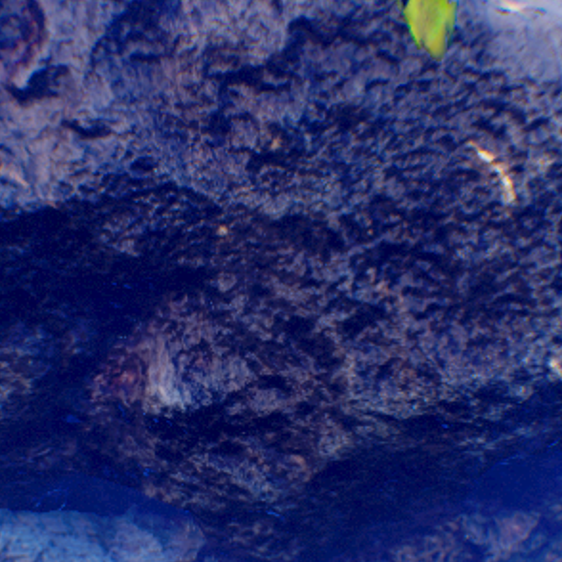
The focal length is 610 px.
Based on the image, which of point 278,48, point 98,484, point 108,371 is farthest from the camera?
point 98,484

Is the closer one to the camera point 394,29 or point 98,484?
point 394,29

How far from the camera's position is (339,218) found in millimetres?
4196

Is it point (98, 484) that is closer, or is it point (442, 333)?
point (442, 333)

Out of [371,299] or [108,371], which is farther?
[108,371]

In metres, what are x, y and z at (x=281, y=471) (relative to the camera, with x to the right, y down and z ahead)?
(0.00, 1.43, 4.41)

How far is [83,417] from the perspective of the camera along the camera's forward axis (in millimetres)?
4596

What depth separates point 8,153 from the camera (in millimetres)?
3982

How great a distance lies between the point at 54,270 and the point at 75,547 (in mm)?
2643

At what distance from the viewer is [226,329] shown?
4371 mm

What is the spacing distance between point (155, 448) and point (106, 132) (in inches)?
88.2

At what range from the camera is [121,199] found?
13.5ft

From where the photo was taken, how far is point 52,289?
424cm

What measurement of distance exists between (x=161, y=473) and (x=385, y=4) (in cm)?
346

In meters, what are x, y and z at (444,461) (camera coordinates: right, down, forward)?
(1.21, 1.38, 4.60)

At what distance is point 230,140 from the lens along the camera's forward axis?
419 centimetres

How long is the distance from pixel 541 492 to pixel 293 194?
3802 mm

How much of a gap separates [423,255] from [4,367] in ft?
9.78

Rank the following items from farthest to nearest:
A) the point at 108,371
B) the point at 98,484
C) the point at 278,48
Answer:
the point at 98,484
the point at 108,371
the point at 278,48

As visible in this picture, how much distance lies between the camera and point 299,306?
14.1ft

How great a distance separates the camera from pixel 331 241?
421 cm

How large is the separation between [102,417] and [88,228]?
152cm

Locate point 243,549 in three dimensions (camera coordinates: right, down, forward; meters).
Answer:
(-0.32, 2.34, 4.97)
